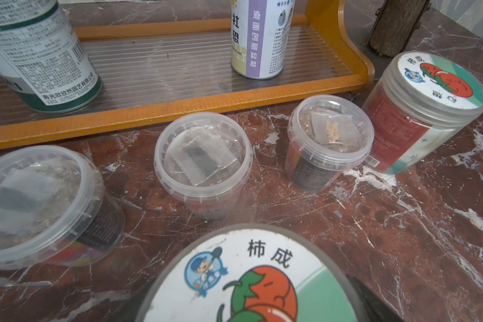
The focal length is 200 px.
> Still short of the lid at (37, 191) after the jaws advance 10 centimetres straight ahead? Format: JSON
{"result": false}
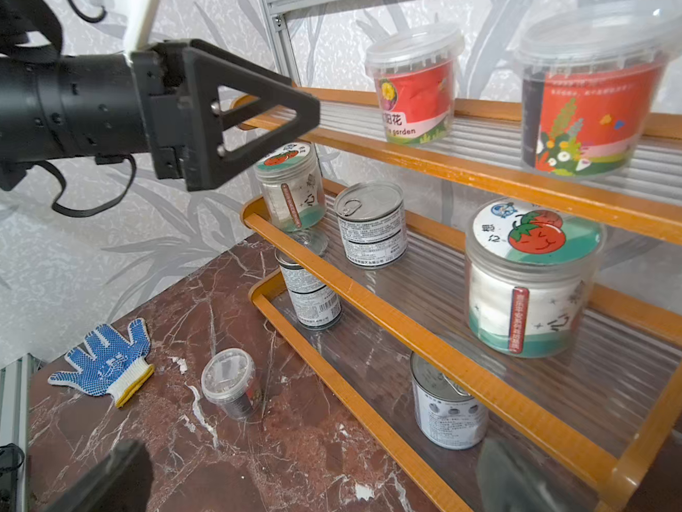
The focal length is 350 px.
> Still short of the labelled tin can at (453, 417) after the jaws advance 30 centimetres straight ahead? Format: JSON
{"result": false}
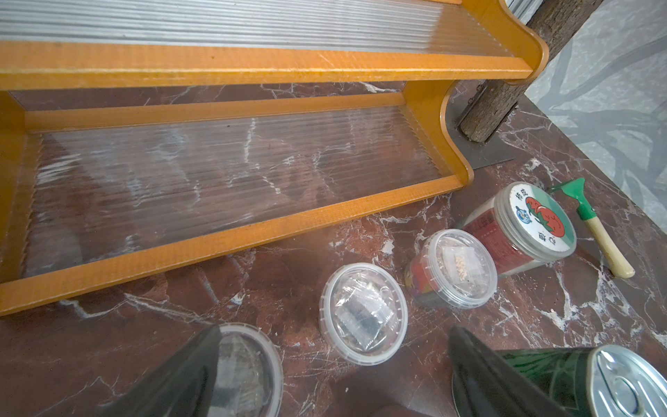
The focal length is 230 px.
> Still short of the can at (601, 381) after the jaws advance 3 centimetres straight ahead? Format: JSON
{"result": false}
